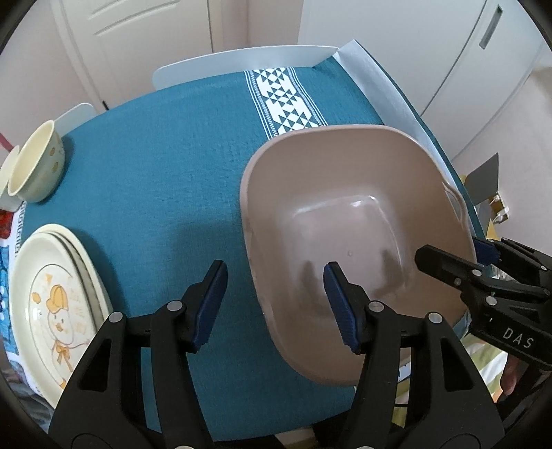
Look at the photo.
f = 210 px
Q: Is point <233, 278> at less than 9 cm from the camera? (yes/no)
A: No.
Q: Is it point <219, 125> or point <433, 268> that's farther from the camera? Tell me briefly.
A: Of the two, point <219, 125> and point <433, 268>, the farther is point <219, 125>.
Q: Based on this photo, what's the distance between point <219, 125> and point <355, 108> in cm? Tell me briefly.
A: The direct distance between point <219, 125> and point <355, 108> works out to 17.3 cm.
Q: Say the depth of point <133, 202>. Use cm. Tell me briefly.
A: The depth of point <133, 202> is 16.9 cm.
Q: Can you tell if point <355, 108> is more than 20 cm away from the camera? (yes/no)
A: Yes.
